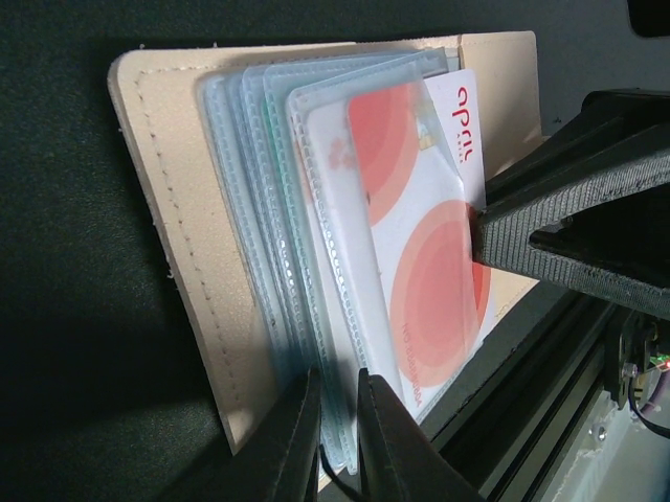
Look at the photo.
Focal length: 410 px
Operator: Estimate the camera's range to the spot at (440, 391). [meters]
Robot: 0.12
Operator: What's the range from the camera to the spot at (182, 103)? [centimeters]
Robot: 7
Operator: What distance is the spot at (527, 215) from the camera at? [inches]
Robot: 5
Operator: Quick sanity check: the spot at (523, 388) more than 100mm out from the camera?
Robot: Yes.
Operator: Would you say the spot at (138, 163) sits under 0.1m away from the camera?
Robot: Yes.
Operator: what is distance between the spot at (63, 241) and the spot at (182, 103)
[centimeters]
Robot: 3
